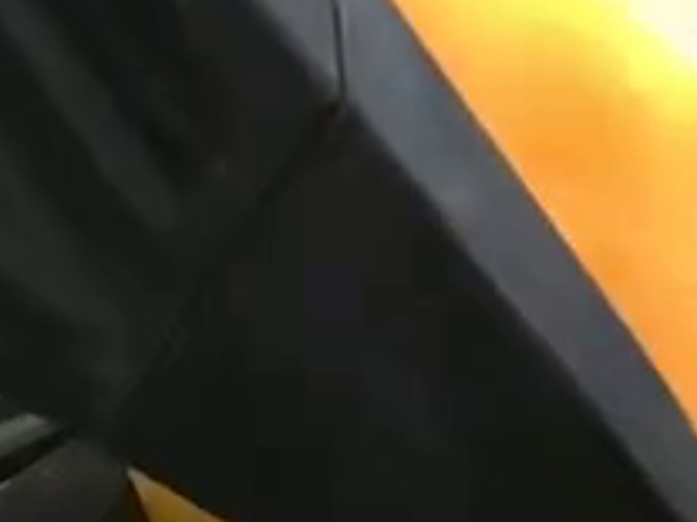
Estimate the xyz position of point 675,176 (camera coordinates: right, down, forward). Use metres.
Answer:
(0.022, -0.006, 0.072)

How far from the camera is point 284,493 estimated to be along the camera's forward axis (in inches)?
2.51

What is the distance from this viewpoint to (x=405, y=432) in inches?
2.39

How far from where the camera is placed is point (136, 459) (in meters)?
0.065

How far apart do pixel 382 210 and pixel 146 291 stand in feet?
0.047

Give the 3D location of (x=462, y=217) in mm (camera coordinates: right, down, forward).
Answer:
(6, -2, 58)

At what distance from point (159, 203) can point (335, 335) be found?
0.012 metres

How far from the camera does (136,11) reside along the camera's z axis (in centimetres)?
5.7

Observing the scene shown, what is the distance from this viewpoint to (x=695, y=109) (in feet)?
0.240

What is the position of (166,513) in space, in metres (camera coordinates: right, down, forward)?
(-0.014, 0.019, 0.082)

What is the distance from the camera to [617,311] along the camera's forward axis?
0.065 m

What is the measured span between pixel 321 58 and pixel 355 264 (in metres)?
0.011

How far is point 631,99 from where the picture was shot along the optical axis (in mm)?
71

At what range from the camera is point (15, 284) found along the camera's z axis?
6.5 cm

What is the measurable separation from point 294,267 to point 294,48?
0.038 ft

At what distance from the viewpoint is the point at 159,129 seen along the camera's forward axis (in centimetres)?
5.9
